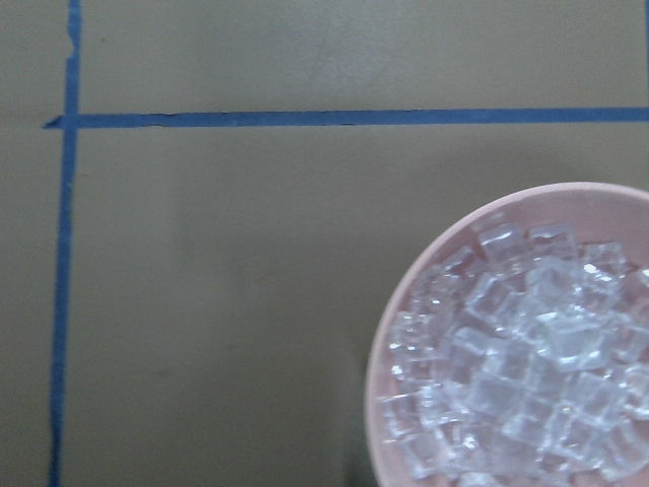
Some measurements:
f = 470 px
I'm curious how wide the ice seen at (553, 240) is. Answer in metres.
Something like 0.025 meters.
